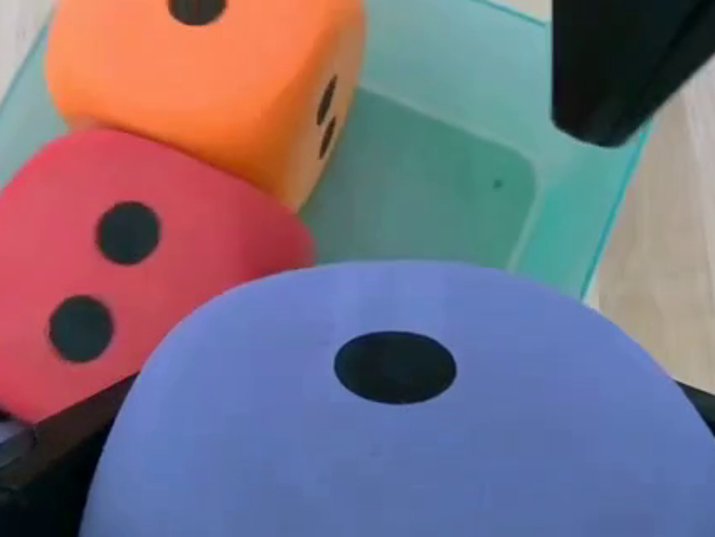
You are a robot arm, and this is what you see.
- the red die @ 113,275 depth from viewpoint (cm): 14.0
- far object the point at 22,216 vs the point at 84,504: point at 22,216
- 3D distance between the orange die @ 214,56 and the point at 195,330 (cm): 9.9
